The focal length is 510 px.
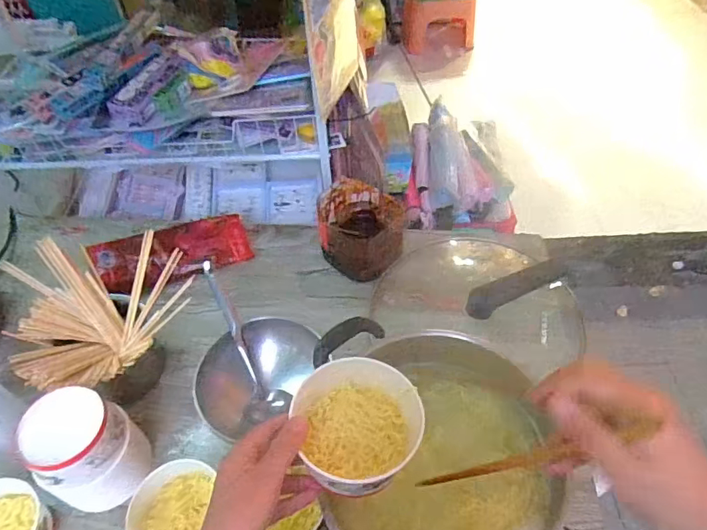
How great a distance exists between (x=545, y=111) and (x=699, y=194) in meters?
0.760

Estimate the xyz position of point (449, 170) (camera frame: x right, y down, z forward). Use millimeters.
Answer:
(224, -221, 1179)

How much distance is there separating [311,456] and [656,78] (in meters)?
2.303

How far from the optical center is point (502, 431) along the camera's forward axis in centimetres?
55.2

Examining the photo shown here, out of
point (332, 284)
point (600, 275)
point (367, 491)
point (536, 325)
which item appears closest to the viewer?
point (367, 491)

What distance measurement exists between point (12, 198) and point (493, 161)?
1.109m

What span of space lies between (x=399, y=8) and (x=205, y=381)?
2322mm

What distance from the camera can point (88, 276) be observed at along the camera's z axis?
0.720m

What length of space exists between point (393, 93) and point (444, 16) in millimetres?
1444

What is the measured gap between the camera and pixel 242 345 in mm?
694

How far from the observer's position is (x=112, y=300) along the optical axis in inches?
28.90

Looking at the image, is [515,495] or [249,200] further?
[249,200]

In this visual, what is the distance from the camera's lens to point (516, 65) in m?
2.412

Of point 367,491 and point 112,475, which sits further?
point 112,475

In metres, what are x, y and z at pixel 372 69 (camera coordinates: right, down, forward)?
(0.089, -0.912, 2.364)

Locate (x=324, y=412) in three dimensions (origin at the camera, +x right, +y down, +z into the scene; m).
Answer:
(-0.026, 0.131, 0.451)

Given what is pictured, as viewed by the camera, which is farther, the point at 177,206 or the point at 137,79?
the point at 177,206

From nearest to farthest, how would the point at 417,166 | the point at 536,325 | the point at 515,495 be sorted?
1. the point at 515,495
2. the point at 536,325
3. the point at 417,166

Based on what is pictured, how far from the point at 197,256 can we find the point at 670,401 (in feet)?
2.412

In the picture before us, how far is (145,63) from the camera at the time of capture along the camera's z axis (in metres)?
0.908

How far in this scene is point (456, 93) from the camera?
255.2cm

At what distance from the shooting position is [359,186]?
876 mm

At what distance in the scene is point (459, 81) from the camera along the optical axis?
2.533m
